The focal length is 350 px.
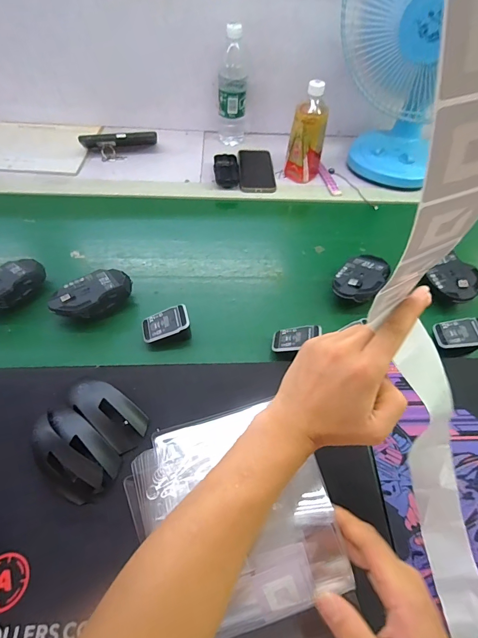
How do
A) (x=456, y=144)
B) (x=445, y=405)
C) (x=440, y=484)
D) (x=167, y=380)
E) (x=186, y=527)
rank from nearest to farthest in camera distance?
(x=456, y=144) < (x=186, y=527) < (x=445, y=405) < (x=440, y=484) < (x=167, y=380)

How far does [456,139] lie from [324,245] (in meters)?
0.51

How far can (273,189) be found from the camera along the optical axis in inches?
28.97

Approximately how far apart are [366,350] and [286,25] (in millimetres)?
768

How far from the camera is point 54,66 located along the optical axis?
762 millimetres

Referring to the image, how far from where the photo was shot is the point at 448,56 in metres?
0.13

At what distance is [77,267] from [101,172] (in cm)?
25.8

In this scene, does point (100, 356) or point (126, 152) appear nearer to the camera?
point (100, 356)

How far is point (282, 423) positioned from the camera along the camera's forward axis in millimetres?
279

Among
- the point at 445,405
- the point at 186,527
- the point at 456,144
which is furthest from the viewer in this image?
the point at 445,405

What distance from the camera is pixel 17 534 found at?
37.7 cm

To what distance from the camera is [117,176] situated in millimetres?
736

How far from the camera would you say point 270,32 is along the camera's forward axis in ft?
2.38

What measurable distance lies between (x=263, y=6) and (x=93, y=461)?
0.86m

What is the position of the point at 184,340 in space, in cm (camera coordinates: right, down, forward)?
(-8.1, 3.3, 52.1)

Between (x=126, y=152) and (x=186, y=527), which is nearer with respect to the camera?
(x=186, y=527)

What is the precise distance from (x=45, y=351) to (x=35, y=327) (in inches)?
2.33

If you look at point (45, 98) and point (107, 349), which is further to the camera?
point (45, 98)

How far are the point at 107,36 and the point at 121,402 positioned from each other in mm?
762

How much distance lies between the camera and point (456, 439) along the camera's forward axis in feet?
1.45

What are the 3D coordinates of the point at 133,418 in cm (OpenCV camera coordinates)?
(-12.9, 12.2, 42.7)

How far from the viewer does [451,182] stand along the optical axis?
0.16 meters

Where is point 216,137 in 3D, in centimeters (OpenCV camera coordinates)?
(-5.5, -44.5, 85.5)
